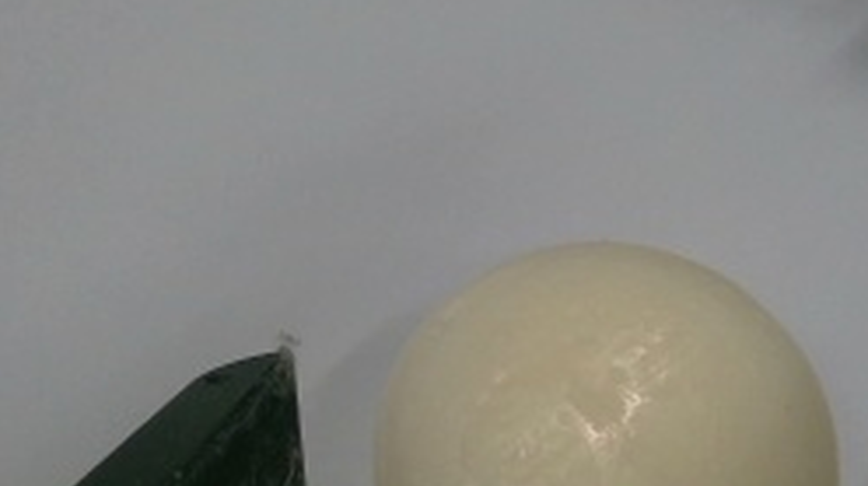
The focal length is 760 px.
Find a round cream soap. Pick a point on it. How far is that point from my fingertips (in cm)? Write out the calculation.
Where the fingertips would meet: pixel (579, 400), depth ≈ 11.4 cm
Round cream soap: pixel (610, 466), depth ≈ 9.9 cm
Ahead = object depth - fingertip depth = 9.9 - 11.4 = -1.5 cm
Right of the fingertips ≈ 0.3 cm
Down from the fingertips ≈ 0.8 cm
Total distance = √(ahead² + right² + down²) = √((-1.5)² + 0.3² + 0.8²) = 1.7 cm
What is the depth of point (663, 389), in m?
0.10
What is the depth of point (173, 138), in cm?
17.6
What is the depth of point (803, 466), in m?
0.10
